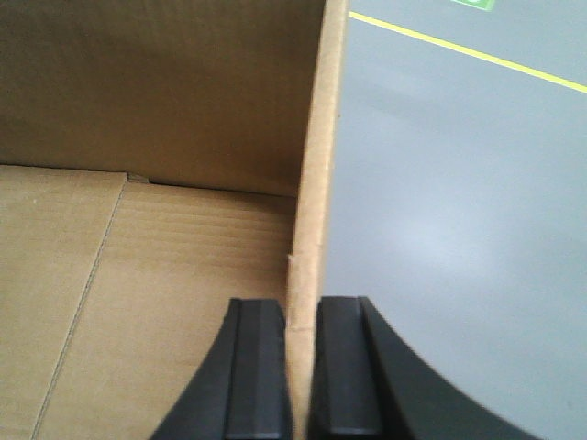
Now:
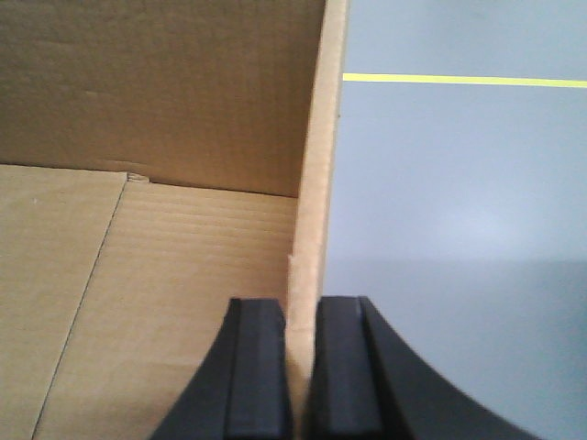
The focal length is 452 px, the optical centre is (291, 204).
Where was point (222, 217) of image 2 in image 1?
[220, 219]
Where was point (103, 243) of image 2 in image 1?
[100, 245]
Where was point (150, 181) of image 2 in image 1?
[150, 181]
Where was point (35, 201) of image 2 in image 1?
[31, 202]
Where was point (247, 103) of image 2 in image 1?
[245, 104]
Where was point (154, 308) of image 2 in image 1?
[151, 311]
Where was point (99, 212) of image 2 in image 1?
[96, 214]
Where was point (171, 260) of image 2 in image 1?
[169, 263]
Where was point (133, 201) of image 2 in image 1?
[130, 202]
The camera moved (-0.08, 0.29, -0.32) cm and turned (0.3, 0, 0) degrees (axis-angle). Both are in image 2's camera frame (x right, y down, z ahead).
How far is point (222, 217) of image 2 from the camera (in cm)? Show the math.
Match in image 1: (220, 219)
Lens distortion: small
Without the rotation = (220, 219) rotated by (-0.3, 0, 0) degrees = (220, 221)
Disparity in y = 221 - 217 = 4 px, too small to triangulate
Depth by eye ≈ 33.4 cm
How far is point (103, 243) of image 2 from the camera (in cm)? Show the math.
Match in image 1: (100, 245)
Lens distortion: small
Without the rotation = (100, 245) rotated by (-0.3, 0, 0) degrees = (100, 247)
Disparity in y = 247 - 243 = 4 px, too small to triangulate
Depth by eye ≈ 32.8 cm
